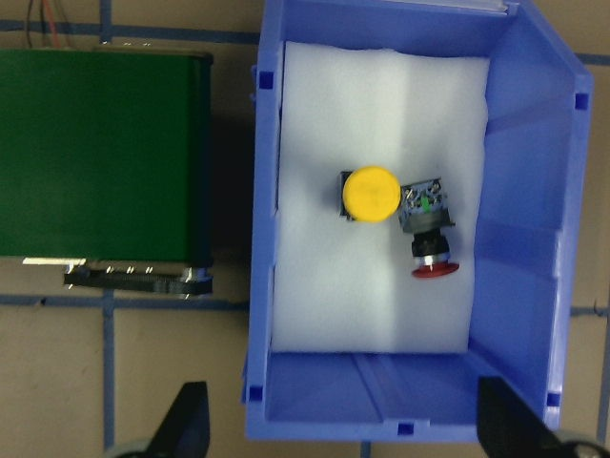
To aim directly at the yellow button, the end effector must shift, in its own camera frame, up.
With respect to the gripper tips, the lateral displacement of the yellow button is 3 centimetres right.
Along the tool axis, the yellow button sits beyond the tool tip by 14 centimetres.
